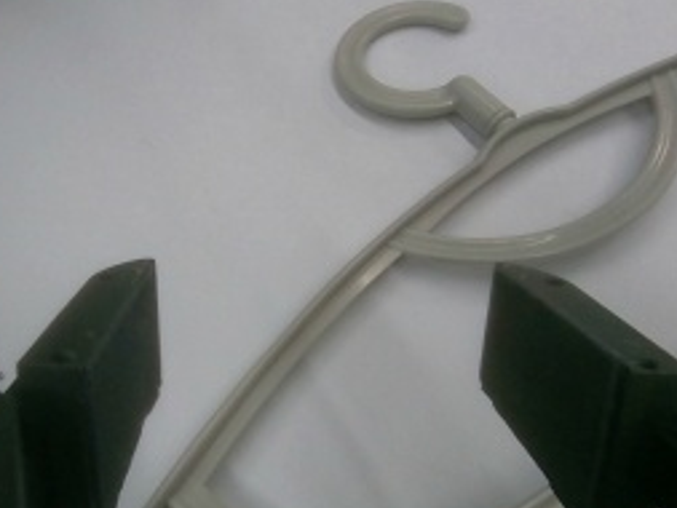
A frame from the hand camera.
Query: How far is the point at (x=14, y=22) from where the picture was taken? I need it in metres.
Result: Estimated at 0.26 m.
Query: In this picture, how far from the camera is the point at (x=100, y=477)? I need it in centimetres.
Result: Its depth is about 7 cm.
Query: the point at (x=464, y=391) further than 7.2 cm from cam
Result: Yes.
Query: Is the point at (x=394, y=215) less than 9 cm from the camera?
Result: No.
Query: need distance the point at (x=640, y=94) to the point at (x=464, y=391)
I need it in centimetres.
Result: Roughly 13 cm.
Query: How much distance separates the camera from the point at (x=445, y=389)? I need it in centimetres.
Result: 18 cm.
